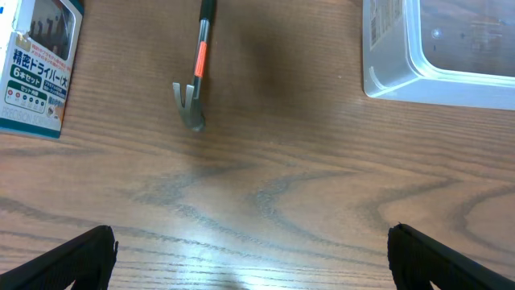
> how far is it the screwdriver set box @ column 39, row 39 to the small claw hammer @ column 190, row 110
12.8 cm
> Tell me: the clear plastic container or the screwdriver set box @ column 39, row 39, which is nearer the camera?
the screwdriver set box
